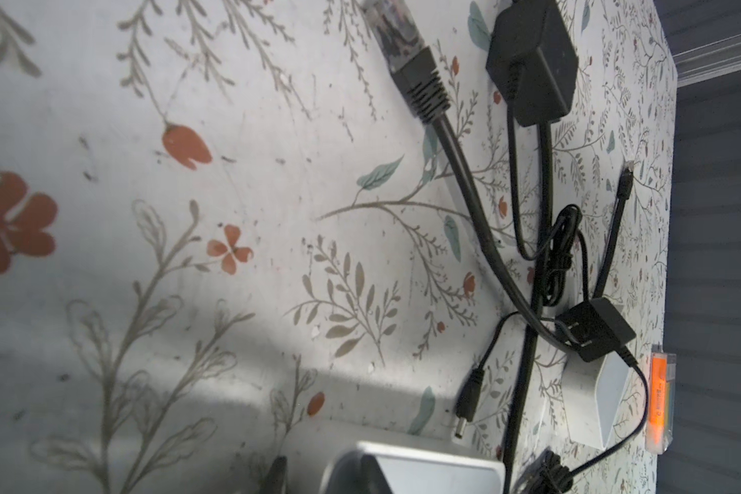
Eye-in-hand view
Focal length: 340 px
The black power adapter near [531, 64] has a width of 0.046m.
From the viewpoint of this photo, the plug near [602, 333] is 0.233m away.
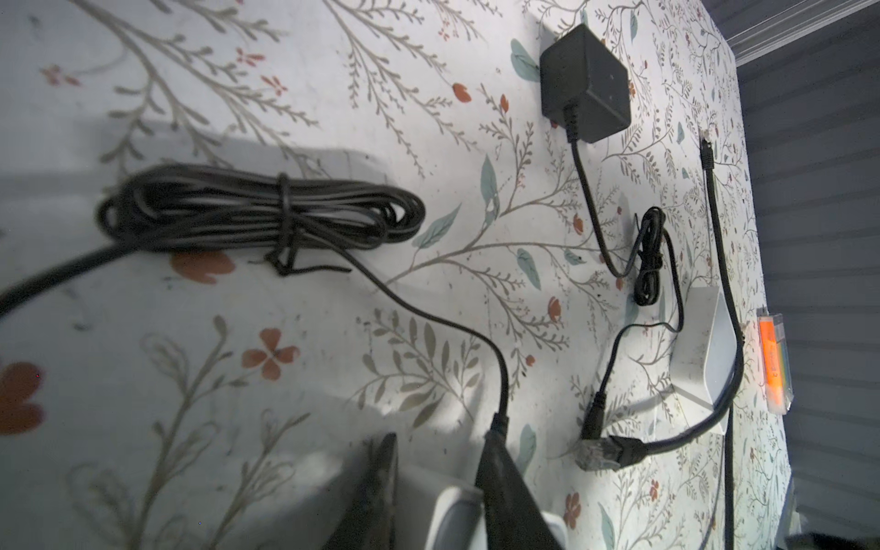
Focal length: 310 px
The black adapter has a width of 0.059m.
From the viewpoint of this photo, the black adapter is 0.148m away.
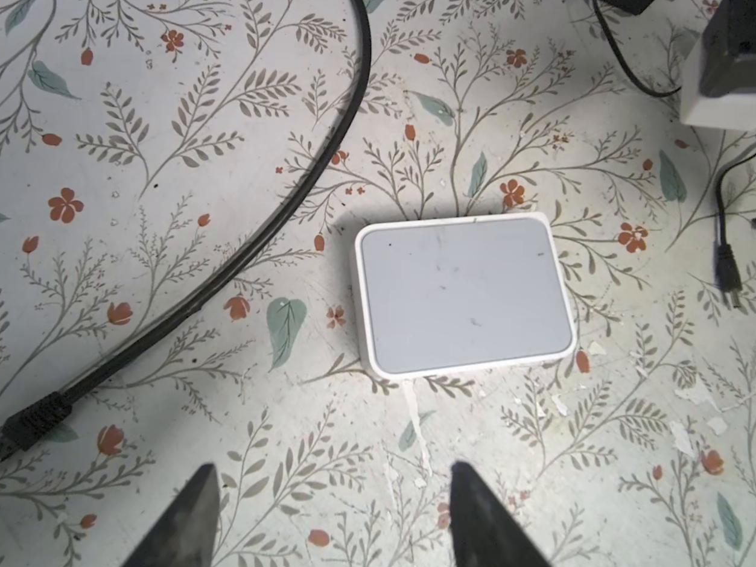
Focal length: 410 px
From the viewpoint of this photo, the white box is 0.197m away.
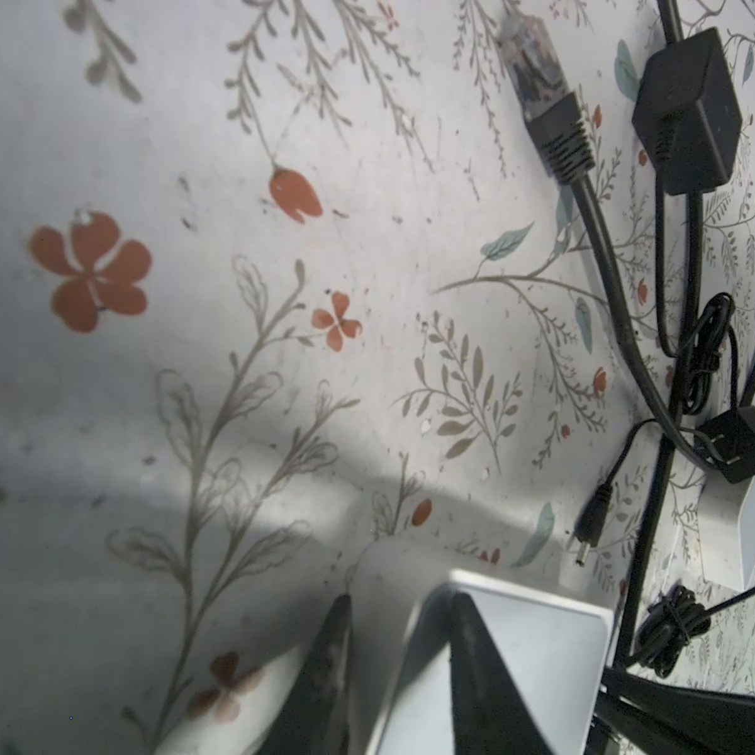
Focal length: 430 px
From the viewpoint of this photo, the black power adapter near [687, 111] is 0.168m away.
